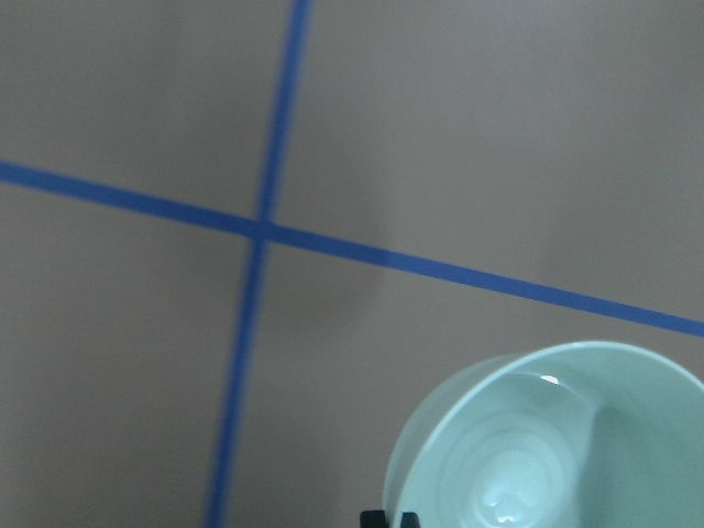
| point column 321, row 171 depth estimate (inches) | 10.7 |
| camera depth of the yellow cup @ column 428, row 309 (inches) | not found |
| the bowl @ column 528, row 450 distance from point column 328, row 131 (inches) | 7.1 |
